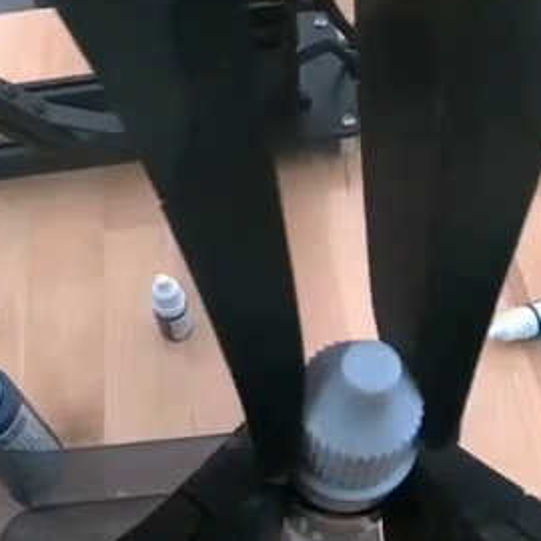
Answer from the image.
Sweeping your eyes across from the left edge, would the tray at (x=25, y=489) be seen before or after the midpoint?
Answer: before
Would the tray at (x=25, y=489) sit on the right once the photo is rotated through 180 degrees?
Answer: yes
